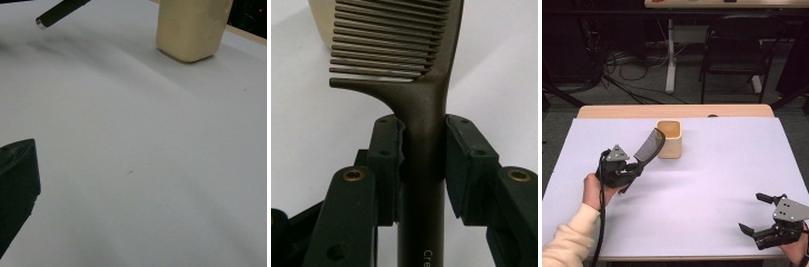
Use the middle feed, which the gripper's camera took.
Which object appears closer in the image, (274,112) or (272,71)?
(274,112)

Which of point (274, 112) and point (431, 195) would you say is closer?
point (431, 195)

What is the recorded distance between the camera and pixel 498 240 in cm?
7.1

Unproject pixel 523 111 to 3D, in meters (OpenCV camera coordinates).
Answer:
(0.094, -0.018, 0.203)

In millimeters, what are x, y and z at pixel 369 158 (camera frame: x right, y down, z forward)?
(-10, 7, 76)

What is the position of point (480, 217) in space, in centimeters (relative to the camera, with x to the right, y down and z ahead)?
(2.4, 2.7, 8.2)

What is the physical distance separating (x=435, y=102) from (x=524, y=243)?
0.059 meters

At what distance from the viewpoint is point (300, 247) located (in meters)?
0.062

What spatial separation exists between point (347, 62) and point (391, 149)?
0.040m

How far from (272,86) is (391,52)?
152mm

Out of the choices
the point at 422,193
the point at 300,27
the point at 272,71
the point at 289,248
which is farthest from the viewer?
the point at 300,27

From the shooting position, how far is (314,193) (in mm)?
166

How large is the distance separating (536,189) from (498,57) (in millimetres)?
193

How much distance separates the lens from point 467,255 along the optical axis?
5.86 inches

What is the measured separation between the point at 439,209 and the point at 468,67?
6.24 inches

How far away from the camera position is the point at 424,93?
0.099 meters

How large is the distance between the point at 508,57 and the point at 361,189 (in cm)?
21.4

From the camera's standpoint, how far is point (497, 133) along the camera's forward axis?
192mm

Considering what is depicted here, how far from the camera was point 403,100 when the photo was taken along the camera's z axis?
0.327ft

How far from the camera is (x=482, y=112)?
0.661 feet

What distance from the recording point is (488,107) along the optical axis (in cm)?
20.4

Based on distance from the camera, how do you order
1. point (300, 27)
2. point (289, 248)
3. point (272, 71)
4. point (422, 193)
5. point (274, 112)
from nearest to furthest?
1. point (289, 248)
2. point (422, 193)
3. point (274, 112)
4. point (272, 71)
5. point (300, 27)

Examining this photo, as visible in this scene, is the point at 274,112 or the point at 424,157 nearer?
the point at 424,157
